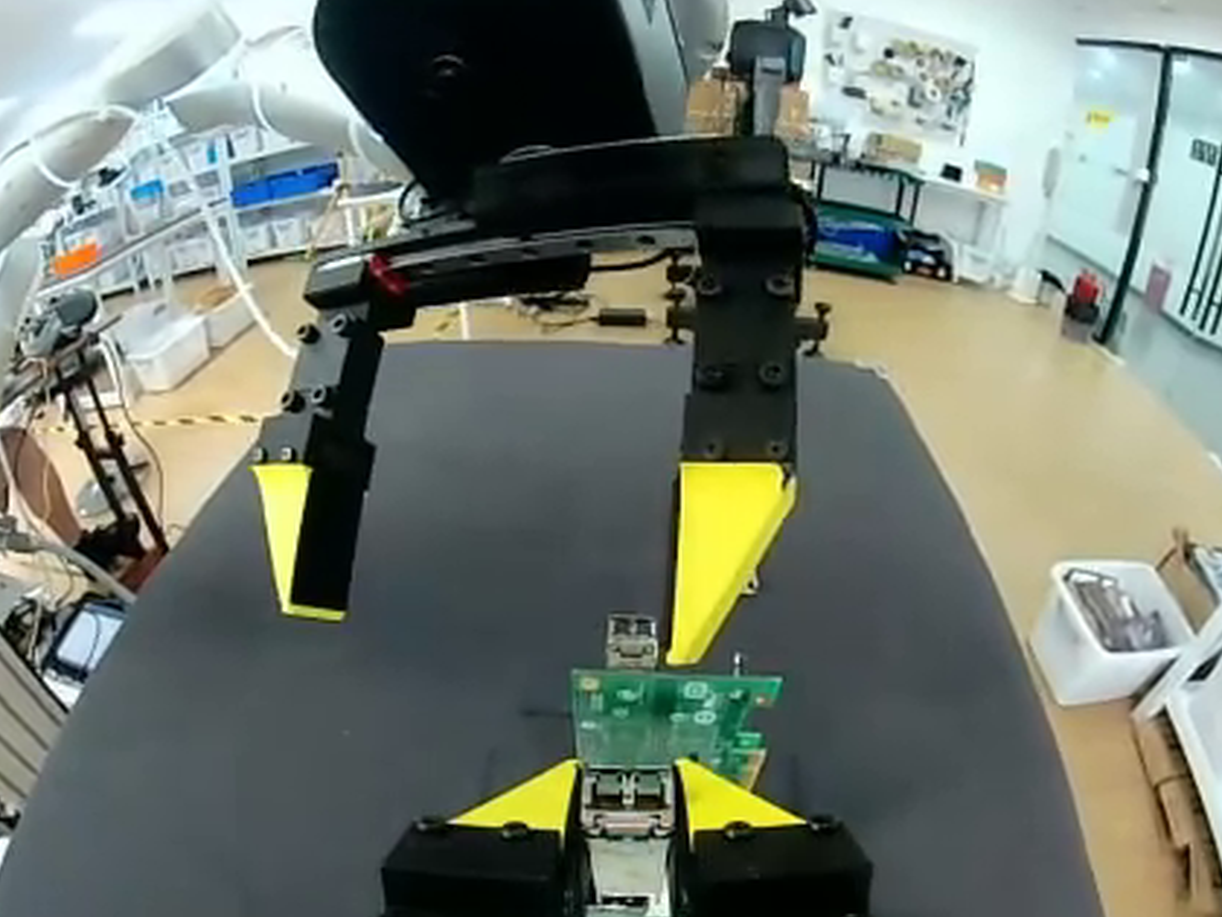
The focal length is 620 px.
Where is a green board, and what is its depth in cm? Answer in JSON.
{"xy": [635, 717], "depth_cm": 19.8}
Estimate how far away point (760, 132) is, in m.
1.943
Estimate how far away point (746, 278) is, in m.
0.114
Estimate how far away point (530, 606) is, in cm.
39.5
